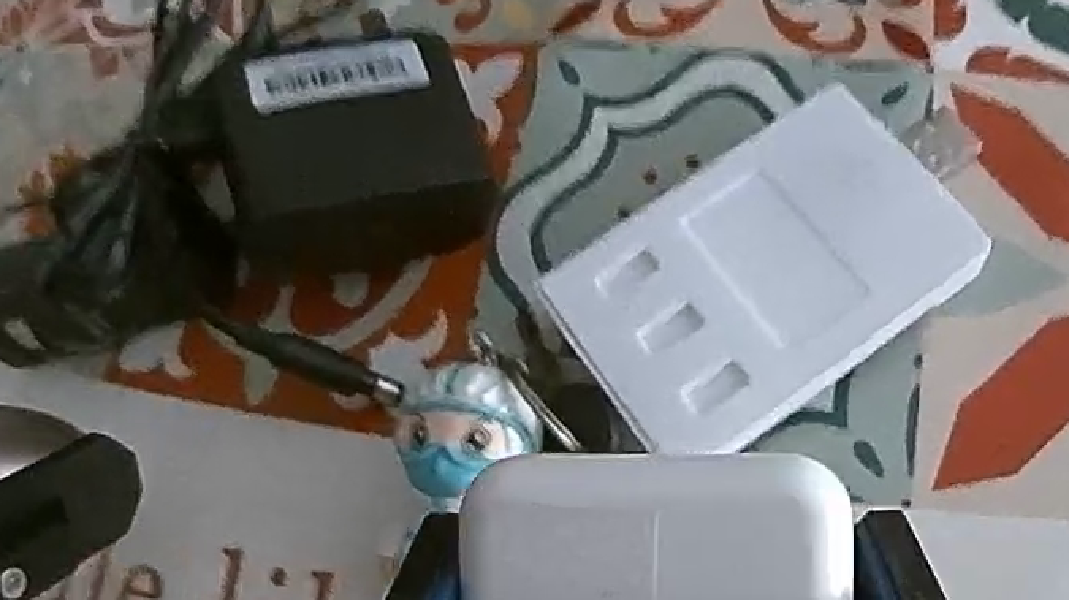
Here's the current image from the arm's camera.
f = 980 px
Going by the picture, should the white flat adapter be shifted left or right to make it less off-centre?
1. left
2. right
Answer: 1
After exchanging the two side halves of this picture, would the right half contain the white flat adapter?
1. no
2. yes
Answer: 1
